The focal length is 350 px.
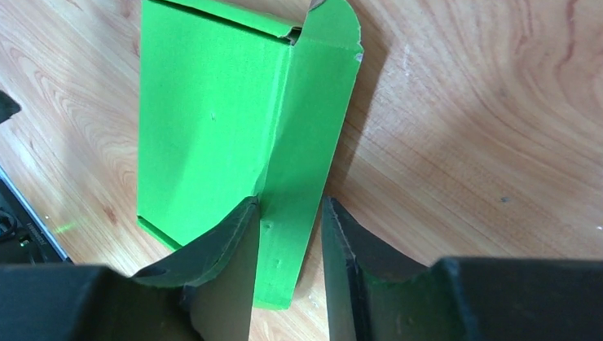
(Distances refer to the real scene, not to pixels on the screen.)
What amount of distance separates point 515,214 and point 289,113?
8.4 centimetres

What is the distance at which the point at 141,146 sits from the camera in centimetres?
17.9

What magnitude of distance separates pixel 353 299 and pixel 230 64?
0.329 ft

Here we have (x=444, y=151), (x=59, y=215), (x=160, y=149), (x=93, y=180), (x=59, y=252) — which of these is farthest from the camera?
(x=59, y=252)

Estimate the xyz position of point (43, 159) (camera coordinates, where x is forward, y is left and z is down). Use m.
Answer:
(0.317, 0.242, -0.010)

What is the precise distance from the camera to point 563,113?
103mm

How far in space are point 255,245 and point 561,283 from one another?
0.11 m

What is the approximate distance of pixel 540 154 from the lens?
10.9 cm

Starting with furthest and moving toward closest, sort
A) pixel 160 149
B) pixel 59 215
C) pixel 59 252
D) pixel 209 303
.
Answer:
pixel 59 252, pixel 59 215, pixel 160 149, pixel 209 303

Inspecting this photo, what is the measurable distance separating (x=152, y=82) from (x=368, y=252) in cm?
12.8

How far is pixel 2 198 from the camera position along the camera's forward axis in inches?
15.12

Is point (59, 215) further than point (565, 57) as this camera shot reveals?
Yes

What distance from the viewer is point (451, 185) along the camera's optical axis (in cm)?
12.6

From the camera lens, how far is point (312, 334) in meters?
0.19

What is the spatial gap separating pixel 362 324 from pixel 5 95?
0.602 ft

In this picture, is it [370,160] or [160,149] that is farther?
[160,149]

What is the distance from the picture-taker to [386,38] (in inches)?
4.87

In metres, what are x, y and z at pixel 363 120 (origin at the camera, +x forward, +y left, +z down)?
(0.137, -0.024, -0.020)

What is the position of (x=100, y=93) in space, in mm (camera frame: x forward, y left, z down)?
(233, 138, -53)

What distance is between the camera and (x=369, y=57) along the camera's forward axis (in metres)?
0.13

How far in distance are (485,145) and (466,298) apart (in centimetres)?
9.8

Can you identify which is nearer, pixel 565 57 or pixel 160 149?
pixel 565 57

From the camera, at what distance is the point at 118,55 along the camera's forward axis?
21.0cm
